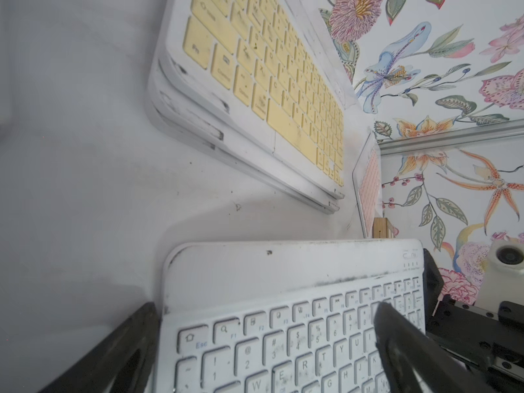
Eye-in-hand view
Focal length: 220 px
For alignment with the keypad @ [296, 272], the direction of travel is right.
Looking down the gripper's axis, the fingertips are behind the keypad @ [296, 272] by 32 millimetres.
